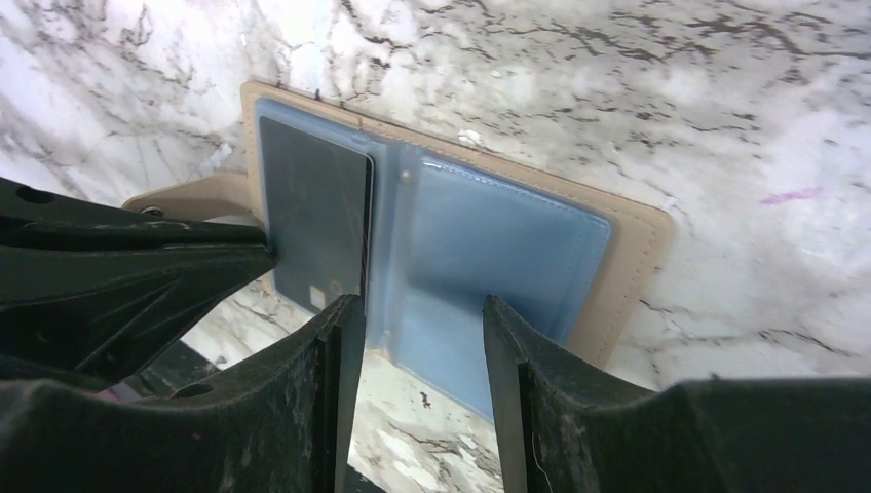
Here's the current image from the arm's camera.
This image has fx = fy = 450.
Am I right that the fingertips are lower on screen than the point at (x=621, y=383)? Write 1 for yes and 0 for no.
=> 0
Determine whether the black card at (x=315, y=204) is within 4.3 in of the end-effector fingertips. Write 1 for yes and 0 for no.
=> 1
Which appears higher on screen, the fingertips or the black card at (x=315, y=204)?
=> the black card at (x=315, y=204)
